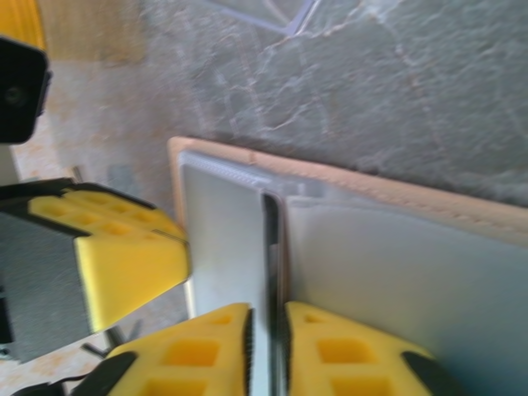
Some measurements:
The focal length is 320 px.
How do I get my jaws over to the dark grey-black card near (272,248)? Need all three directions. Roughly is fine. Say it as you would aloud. zero centimetres to the right / two centimetres up / one centimetre forward
